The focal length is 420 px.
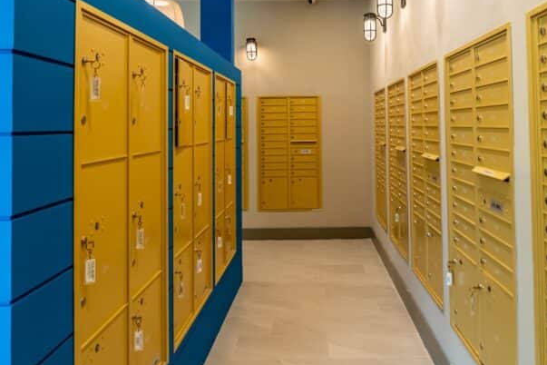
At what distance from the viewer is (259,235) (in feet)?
17.7

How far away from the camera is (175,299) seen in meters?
2.06

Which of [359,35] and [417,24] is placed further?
[359,35]

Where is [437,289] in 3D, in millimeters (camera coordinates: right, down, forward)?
(950, 607, 2409)

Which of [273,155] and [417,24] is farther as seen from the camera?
[273,155]

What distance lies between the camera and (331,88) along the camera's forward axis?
515 centimetres

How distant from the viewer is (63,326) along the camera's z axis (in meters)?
1.13

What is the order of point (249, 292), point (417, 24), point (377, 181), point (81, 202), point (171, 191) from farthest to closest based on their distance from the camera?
1. point (377, 181)
2. point (249, 292)
3. point (417, 24)
4. point (171, 191)
5. point (81, 202)

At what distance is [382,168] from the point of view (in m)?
4.27

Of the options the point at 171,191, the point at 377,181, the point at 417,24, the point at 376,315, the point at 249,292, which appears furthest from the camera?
the point at 377,181

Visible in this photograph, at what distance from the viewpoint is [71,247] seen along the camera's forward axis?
44.9 inches

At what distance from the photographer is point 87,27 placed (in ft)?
3.86

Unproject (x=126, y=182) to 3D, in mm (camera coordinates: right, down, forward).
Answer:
(-479, -6, 1471)

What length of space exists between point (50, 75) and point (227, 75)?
7.28 ft

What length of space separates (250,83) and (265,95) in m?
0.24

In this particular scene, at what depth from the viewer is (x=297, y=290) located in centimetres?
372

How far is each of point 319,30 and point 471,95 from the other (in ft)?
12.1

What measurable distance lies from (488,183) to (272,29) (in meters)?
4.10

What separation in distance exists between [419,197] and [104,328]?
2051 mm

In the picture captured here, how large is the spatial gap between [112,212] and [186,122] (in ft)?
2.87

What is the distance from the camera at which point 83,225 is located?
3.92 feet

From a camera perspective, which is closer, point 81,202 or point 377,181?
point 81,202

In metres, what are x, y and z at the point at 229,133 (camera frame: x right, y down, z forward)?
(-0.33, -0.39, 3.32)
